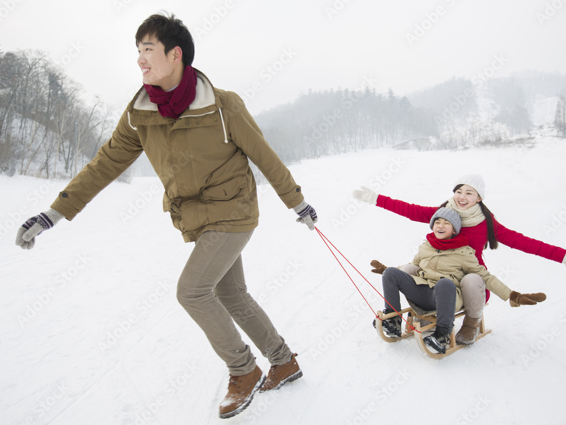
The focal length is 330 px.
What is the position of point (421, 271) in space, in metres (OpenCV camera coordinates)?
(1.18, 0.50, 2.80)

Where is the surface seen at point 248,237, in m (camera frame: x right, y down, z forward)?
(-0.19, 0.14, 1.91)

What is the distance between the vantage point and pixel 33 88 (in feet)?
86.6

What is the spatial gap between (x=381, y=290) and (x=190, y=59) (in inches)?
134

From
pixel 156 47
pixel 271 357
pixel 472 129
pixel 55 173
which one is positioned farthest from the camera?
pixel 472 129

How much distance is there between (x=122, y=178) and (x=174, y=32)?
1255 inches

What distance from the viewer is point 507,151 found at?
24885 mm

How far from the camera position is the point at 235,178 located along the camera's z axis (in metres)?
1.81

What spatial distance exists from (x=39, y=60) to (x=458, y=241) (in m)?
33.5

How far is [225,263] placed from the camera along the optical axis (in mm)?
1798

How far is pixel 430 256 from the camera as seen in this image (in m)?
2.79

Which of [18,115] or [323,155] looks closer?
[18,115]

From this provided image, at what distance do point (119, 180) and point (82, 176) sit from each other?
30.8 m

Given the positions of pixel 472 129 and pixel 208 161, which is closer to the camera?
pixel 208 161

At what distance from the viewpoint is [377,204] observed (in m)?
3.12

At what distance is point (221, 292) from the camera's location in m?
2.05

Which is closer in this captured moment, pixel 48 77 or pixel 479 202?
pixel 479 202

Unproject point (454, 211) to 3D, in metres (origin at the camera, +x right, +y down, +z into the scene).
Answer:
(1.43, 0.00, 2.72)

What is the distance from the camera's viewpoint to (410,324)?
2493 mm

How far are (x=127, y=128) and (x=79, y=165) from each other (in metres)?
35.5

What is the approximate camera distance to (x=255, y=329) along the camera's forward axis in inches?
81.7

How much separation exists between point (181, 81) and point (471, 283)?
2.41 metres

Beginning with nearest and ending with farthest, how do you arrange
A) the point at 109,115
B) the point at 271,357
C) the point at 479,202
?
the point at 271,357, the point at 479,202, the point at 109,115
